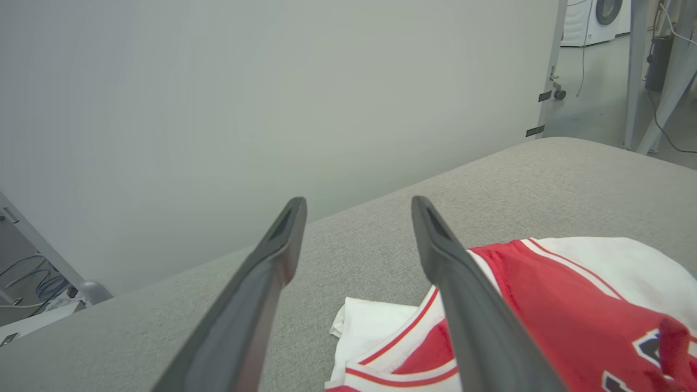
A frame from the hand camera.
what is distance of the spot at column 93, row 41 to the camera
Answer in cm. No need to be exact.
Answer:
Approximately 38 cm.
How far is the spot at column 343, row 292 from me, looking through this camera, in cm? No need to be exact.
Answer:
Approximately 28 cm.
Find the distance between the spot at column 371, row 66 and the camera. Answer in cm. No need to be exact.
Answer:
Approximately 51 cm.
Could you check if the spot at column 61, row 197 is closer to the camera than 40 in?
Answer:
Yes.
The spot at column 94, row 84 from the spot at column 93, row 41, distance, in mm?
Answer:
Approximately 64 mm.
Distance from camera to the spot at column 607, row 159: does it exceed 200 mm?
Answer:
Yes.
